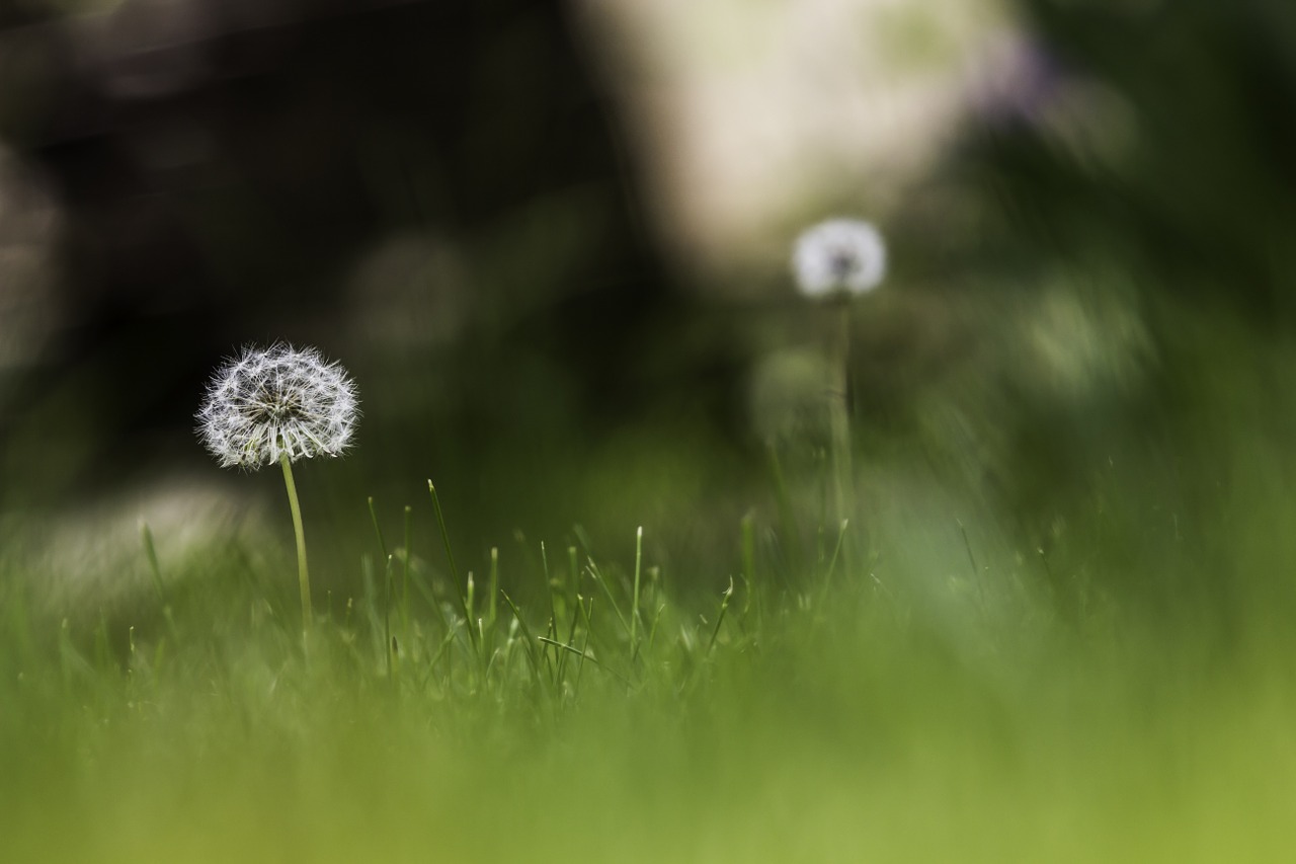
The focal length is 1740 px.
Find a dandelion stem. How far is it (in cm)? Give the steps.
Position in the image: (838, 409)
Opposite edges: (838, 300), (841, 521)
Span in the image = sqrt((841 - 838)**2 + (521 - 300)**2) = 221 px
True span ~ 9.4 cm
Distance from the camera = focal length * true span / span in the image = 1740 * 9.4 / 221 = 74.0 cm
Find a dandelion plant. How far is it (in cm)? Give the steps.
Position in the image: (838, 282)
Opposite edges: (838, 220), (841, 521)
Span in the image = sqrt((841 - 838)**2 + (521 - 220)**2) = 301 px
True span ~ 14.0 cm
Distance from the camera = focal length * true span / span in the image = 1740 * 14.0 / 301 = 80.9 cm
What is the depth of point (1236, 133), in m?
0.574
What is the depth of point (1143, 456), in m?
0.554
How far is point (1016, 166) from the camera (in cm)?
58.7
